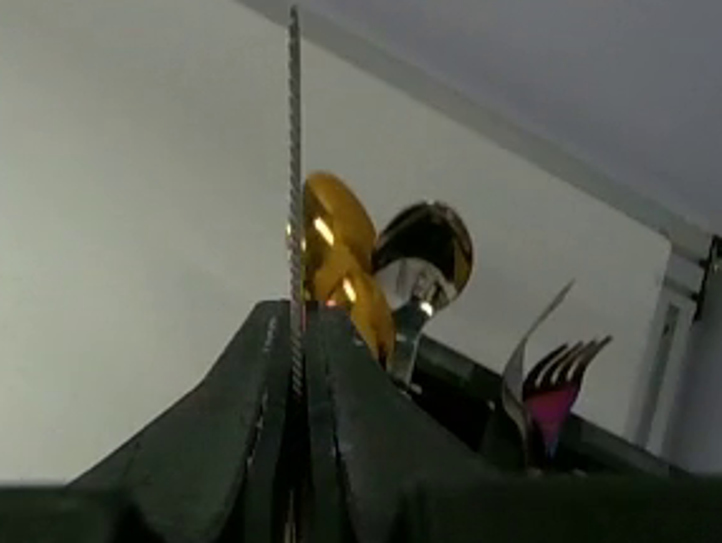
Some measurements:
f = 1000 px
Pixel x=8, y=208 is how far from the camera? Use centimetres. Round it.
54 centimetres

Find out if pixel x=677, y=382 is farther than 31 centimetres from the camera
Yes

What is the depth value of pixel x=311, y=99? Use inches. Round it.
25 inches

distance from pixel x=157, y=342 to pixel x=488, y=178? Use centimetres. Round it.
25 centimetres

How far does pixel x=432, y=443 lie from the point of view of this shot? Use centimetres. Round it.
9 centimetres

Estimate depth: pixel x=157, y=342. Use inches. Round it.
21 inches

